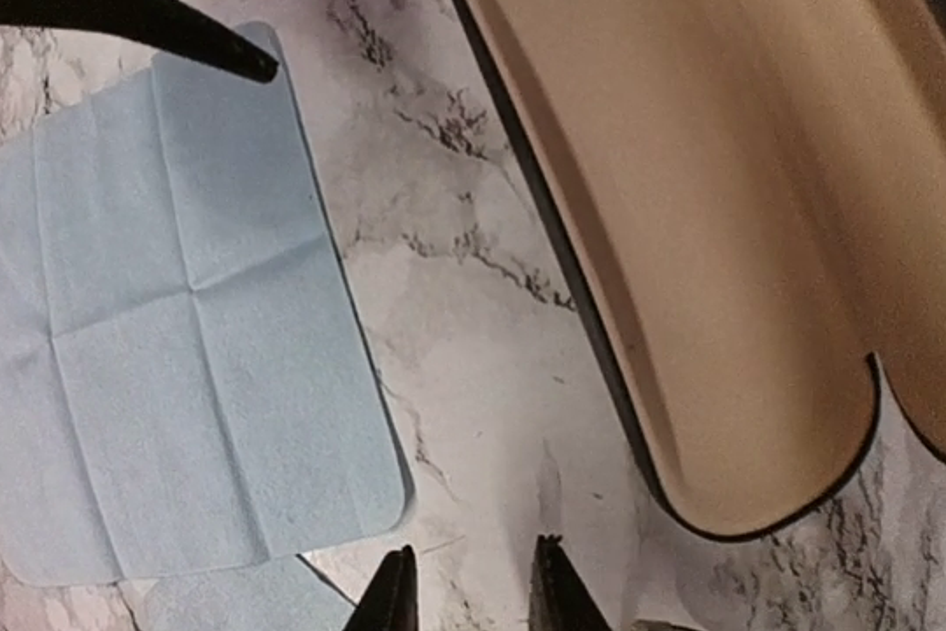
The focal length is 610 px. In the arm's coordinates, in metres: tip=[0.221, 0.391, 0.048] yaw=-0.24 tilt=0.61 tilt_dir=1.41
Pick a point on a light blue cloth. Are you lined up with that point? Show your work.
Light blue cloth: pixel (174, 411)
Spot straight below the gripper: (480, 523)
Error right in the image ~ -0.076 m
Error up in the image ~ 0.025 m
Image right, in the arm's axes = (cos(yaw), sin(yaw)) = (cos(-0.24), sin(-0.24)) = (0.971, -0.238)
Image up, in the arm's axes = (-sin(yaw), cos(yaw)) = (0.238, 0.971)
Move = error right * image right + error up * image up = -0.076 * (0.971, -0.238) + 0.025 * (0.238, 0.971) = (-0.068, 0.042) m
Goal = tip + move = (0.221, 0.391) + (-0.068, 0.042) = (0.153, 0.433) m
Distance to move = sqrt((-0.068)**2 + 0.042**2) = 0.080 m
Lined up (within 0.02 m)? 0.080 >= 0.02, so no
